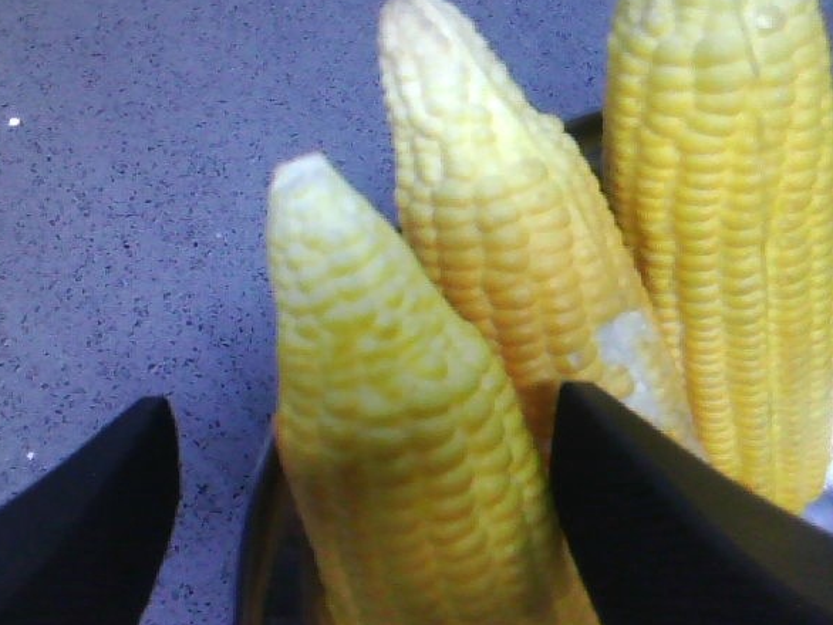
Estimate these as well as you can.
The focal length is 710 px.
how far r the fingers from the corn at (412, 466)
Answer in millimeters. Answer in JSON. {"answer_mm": 23}
